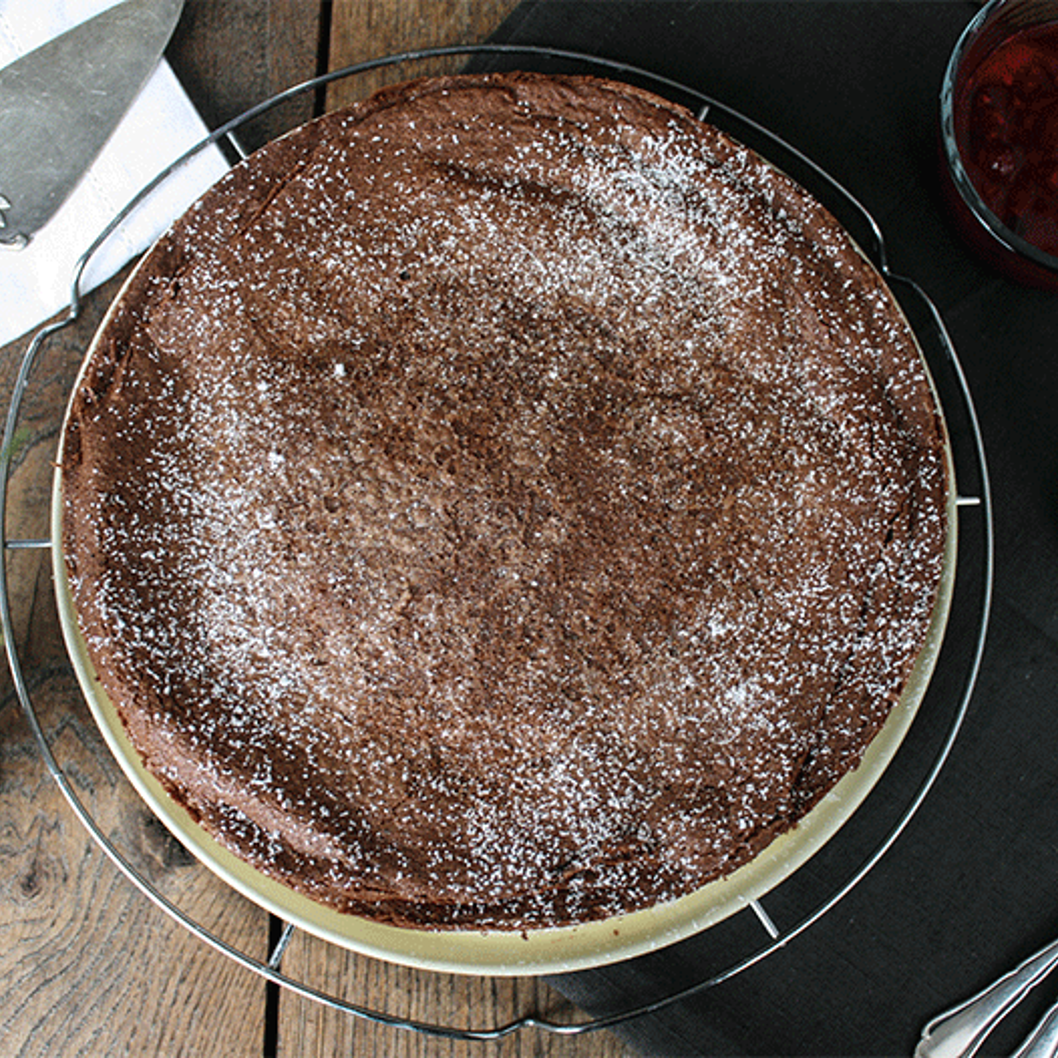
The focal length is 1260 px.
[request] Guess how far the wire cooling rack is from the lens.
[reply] 15.0in.
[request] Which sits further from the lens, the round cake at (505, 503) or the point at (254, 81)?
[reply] The point at (254, 81).
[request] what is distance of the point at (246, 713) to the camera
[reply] 13.9in.
